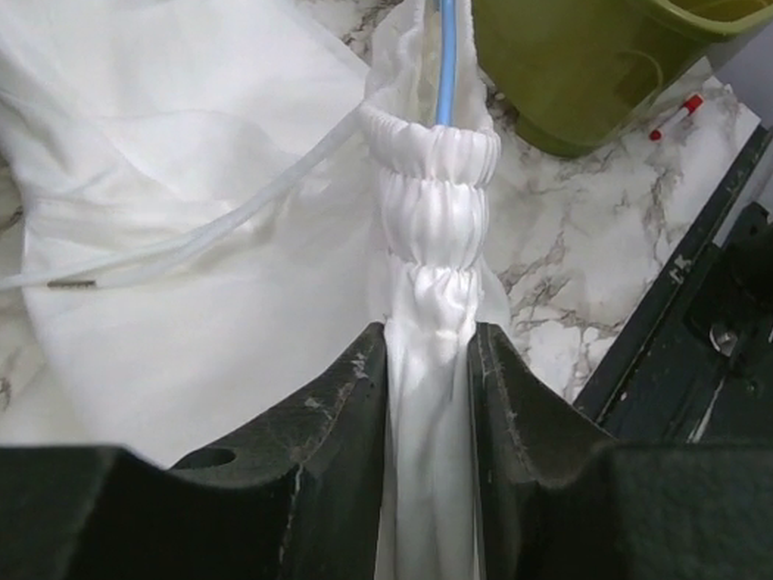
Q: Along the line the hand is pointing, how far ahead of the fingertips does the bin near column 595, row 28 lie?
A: Around 30.9 centimeters
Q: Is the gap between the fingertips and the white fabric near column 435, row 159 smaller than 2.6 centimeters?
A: No
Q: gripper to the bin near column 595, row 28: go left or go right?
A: Right
